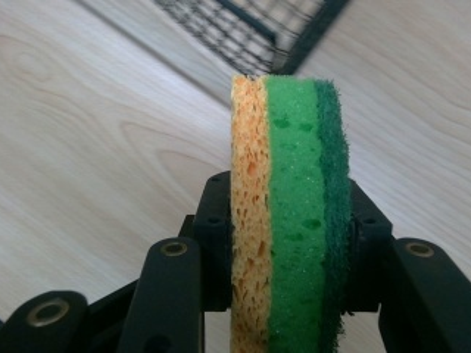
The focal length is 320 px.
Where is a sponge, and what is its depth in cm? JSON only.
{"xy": [289, 193], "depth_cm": 7.2}
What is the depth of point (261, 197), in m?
0.073
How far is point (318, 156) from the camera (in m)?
0.073
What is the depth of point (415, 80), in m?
0.194
